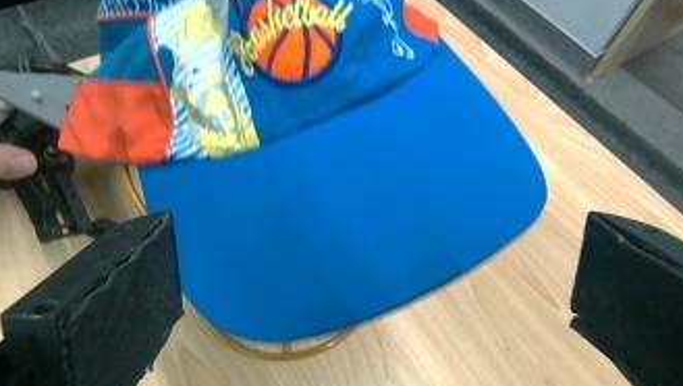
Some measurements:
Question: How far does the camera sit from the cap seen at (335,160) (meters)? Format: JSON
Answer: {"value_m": 0.152}

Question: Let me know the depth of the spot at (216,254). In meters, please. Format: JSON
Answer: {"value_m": 0.153}

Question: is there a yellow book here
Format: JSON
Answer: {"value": false}

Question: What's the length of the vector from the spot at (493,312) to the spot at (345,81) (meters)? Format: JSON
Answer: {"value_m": 0.289}

